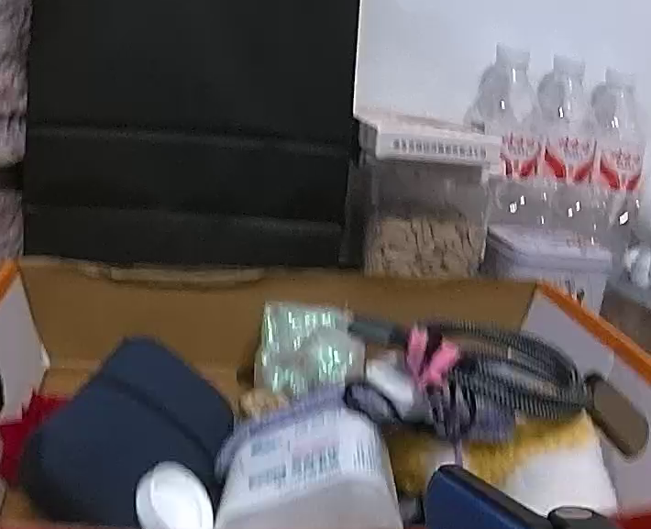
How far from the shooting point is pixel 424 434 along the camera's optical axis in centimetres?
26.8

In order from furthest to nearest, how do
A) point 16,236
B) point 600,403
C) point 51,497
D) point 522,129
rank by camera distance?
point 522,129 → point 16,236 → point 600,403 → point 51,497

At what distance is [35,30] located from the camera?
47.0 centimetres

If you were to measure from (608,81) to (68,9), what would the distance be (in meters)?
0.506

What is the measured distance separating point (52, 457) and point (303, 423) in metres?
0.099

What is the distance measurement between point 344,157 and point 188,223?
13.1 cm

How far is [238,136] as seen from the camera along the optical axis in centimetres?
51.2

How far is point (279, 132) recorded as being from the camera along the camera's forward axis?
20.16 inches

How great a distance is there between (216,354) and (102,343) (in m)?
0.068

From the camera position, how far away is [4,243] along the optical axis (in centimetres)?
52.0

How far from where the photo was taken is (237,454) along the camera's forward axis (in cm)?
26.5

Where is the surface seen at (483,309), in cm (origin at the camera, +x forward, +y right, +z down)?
(42.4, 10.1, 2.7)

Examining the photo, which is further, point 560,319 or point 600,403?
point 560,319

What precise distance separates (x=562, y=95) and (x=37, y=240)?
50.1cm

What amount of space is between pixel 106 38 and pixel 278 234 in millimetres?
203

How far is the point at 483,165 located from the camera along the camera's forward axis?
494 millimetres

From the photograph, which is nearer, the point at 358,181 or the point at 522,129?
the point at 358,181

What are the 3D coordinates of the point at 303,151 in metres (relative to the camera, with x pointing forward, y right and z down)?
(0.517, -0.016, -0.086)

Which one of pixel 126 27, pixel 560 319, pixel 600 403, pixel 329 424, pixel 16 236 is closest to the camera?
pixel 329 424

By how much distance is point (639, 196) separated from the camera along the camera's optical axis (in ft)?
2.125

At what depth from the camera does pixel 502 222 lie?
2.050 feet

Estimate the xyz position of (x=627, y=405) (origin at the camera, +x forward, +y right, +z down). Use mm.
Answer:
(326, 160, 70)

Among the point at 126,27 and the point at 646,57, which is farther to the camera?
the point at 646,57
